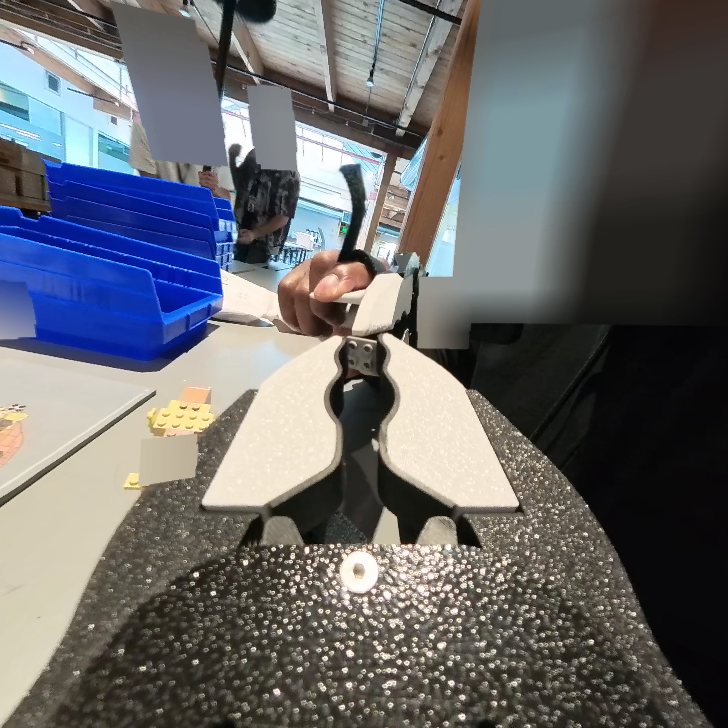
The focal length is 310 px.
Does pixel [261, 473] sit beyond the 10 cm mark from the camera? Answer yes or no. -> No
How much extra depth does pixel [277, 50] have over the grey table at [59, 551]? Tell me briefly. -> Looks like 407.6 cm.
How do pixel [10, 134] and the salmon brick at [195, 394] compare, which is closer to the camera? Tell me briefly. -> The salmon brick at [195, 394] is closer to the camera.
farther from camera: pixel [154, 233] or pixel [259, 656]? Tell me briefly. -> That's pixel [154, 233].
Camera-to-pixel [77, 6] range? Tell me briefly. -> Maybe 386.1 cm.
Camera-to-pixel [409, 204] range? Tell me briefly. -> The depth is 167.9 cm.
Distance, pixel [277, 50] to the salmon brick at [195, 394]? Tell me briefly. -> Around 601.4 cm, point to point.
